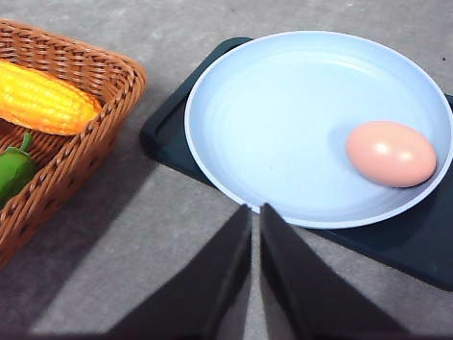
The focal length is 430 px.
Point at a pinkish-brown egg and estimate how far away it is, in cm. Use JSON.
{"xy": [390, 153], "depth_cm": 28.2}
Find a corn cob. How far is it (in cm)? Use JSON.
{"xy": [26, 93], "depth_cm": 32.5}
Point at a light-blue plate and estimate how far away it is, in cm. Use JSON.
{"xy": [274, 114], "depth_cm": 35.6}
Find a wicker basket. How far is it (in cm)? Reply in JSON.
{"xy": [83, 75], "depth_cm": 35.6}
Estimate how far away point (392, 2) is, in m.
0.48
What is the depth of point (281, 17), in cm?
47.0
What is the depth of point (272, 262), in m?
0.09
